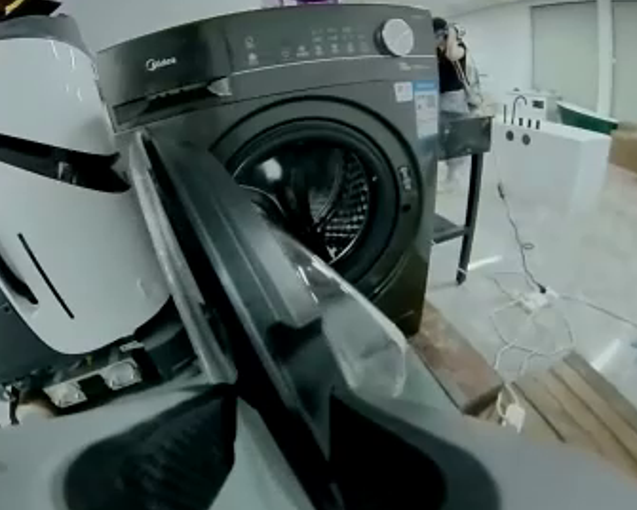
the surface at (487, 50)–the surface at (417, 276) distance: 622.5 centimetres
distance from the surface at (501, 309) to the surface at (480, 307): 10.3 centimetres
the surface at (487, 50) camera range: 446.1 centimetres
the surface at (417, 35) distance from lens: 43.1 centimetres
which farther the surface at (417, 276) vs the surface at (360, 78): the surface at (417, 276)
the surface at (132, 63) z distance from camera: 32.2 centimetres
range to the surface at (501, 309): 127.5 centimetres
